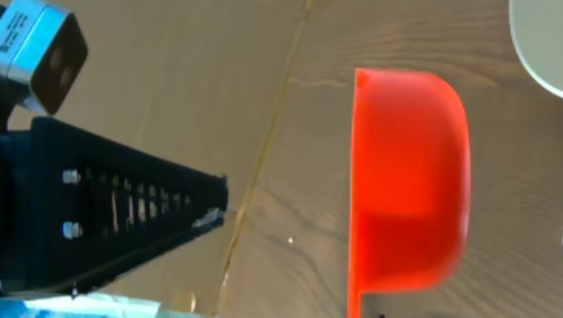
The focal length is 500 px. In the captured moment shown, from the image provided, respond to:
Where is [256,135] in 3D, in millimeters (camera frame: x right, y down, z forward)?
(-42, -44, 960)

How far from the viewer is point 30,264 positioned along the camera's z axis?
0.194 m

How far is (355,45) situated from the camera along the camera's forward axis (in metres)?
0.694

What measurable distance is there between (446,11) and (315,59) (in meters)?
0.353

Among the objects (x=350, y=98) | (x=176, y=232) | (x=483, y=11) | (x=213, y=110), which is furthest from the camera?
(x=213, y=110)

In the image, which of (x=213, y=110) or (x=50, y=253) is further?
(x=213, y=110)

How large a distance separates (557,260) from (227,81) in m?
0.724

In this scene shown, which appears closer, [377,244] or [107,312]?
[377,244]

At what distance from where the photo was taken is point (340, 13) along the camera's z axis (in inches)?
31.04

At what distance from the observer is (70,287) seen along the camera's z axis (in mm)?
214

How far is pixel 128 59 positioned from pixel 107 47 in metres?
0.037

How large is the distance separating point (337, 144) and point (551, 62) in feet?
1.434

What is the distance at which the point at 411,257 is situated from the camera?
0.294 ft

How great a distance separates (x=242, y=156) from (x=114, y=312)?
36.5cm

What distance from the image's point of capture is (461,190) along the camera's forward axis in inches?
3.58

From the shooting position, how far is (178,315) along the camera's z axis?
0.976m

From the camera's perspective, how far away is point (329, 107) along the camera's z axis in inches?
28.42

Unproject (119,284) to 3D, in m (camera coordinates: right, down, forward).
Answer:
(-0.287, 0.227, 0.933)

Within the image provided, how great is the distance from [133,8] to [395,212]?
87.1 cm

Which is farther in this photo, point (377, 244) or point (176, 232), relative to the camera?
point (176, 232)

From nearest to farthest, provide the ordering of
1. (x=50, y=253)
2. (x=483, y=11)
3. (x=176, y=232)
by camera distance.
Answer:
(x=50, y=253) → (x=176, y=232) → (x=483, y=11)

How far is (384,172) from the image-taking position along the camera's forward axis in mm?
91

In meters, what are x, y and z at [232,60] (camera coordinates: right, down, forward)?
(-0.084, -0.175, 0.933)
